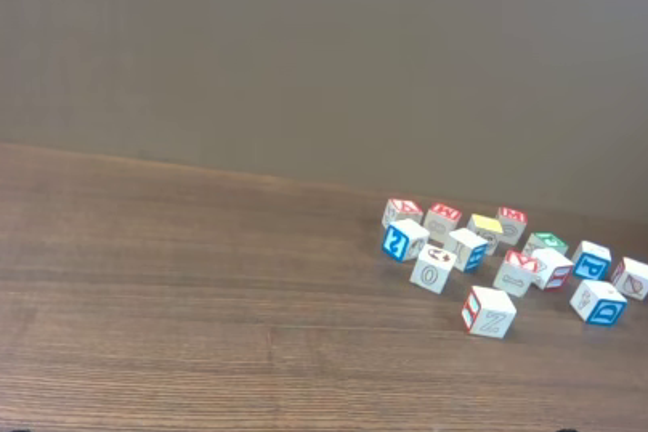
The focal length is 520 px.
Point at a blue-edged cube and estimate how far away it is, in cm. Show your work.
Position in the image: (597, 302)
Opposite edges: (586, 322), (609, 285)
Span in the image = sqrt((609 - 586)**2 + (322 - 285)**2) = 44 px
Real span ~ 4.1 cm
Depth = focal length * real span / span in the image = 520 * 4.1 / 44 = 48.5 cm
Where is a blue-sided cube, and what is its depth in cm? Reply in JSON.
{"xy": [591, 257], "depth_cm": 54.9}
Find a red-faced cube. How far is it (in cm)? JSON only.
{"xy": [512, 217], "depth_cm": 58.5}
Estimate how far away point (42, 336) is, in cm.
33.7
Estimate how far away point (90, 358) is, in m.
0.330
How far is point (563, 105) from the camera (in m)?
0.628
